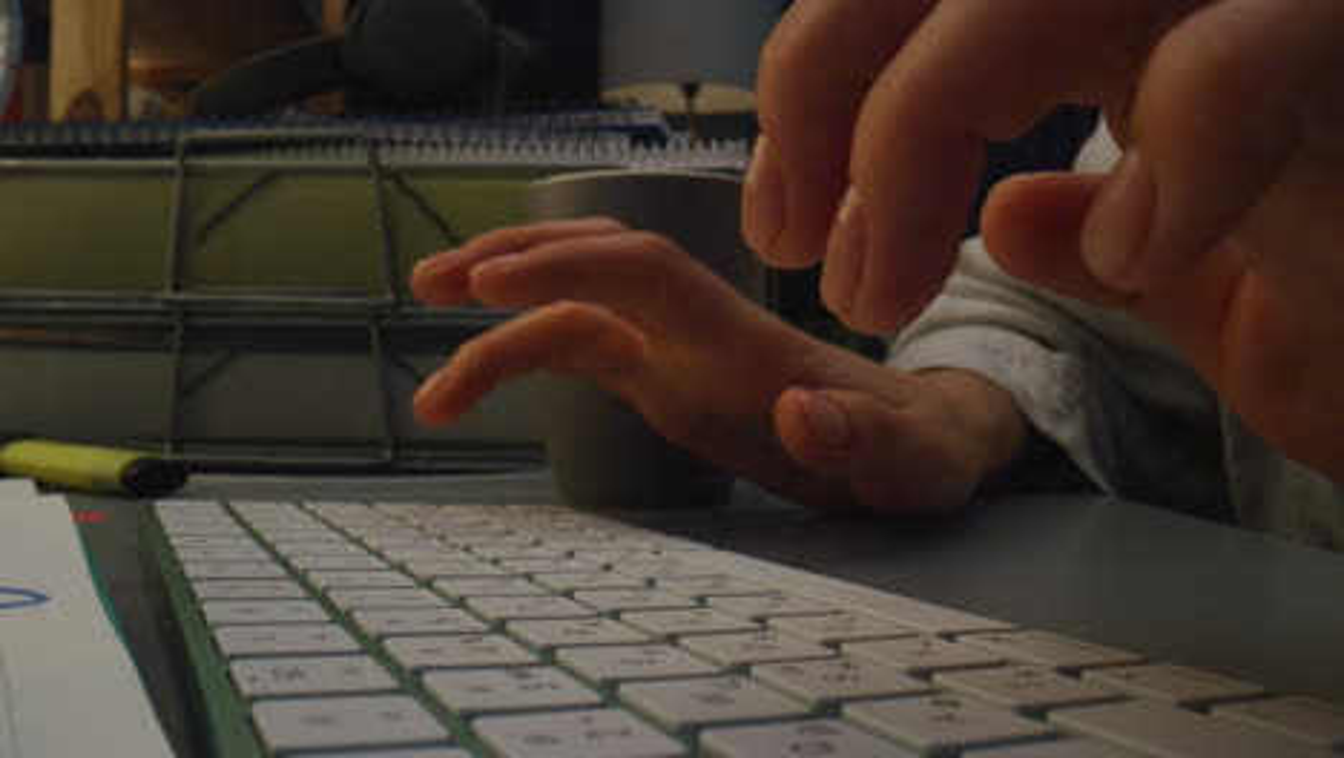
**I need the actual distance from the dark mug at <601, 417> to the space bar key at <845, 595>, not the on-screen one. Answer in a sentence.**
The distance of the dark mug at <601, 417> from the space bar key at <845, 595> is about 0.155 metres.

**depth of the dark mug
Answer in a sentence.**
The camera's distance to the dark mug comes out to 0.466 metres.

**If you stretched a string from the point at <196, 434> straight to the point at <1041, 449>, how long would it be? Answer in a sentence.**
The estimated distance from the point at <1041, 449> to the point at <196, 434> is 0.240 metres.

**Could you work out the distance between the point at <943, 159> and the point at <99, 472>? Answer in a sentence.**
Measured point to point, the point at <943, 159> and the point at <99, 472> are 0.259 metres apart.

